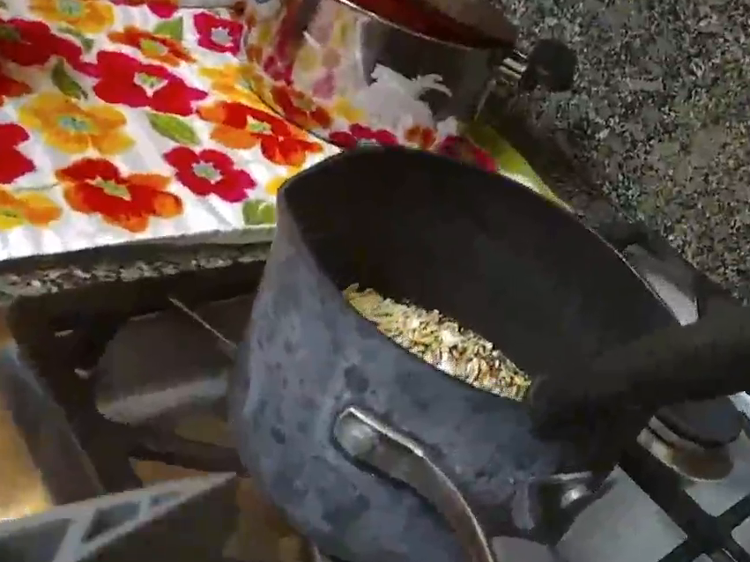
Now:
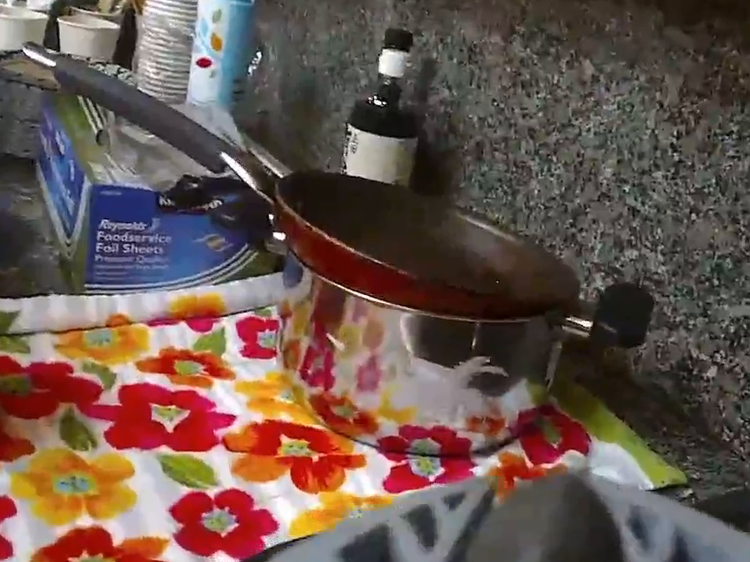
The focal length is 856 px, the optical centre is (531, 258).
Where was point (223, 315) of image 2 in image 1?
[179, 7]
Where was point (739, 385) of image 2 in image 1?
[625, 147]
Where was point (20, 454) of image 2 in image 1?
[21, 93]
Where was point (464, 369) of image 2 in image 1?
[419, 83]
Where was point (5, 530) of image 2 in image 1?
[24, 150]
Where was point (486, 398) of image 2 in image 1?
[431, 113]
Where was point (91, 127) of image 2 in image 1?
out of view
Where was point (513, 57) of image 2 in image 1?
out of view
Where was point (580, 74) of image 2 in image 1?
out of view
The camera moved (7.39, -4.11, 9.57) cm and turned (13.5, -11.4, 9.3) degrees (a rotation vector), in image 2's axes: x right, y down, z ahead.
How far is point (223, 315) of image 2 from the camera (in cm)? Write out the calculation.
Match in image 1: (179, 7)
Lens distortion: too large to triangulate
Estimated depth ≈ 63.1 cm
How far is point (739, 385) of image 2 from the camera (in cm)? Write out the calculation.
Match in image 1: (625, 147)
Lens distortion: small
With the camera's turn undone = (625, 147) rotated by (-13.5, 11.4, -9.3) degrees = (799, 320)
Shift in y = 320 - 385 = -65 px
Pixels from centre = 320 - 258 = 62 px
Depth = (focal length · move down - pixels from centre · move ahead) / shift = (856 · (-4.11) - 62 · 9.57) / (-65) = (-3518.16 - 593.34) / (-65) = -4111.5 / (-65) = 63.3 cm
